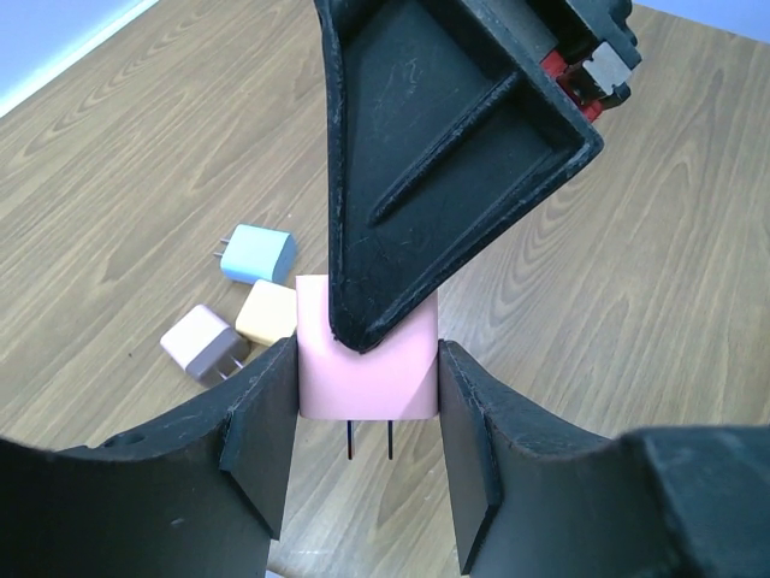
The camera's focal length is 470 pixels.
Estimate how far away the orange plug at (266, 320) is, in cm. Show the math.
True size ~ 4.4 cm
Opposite edges: (257, 343), (281, 285)
Size in the image = sqrt((281 - 257)**2 + (343 - 285)**2) = 63 px
Depth = focal length * true size / size in the image = 470 * 4.4 / 63 = 32.8 cm
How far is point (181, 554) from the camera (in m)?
0.067
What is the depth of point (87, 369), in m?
0.340
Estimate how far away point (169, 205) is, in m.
0.405
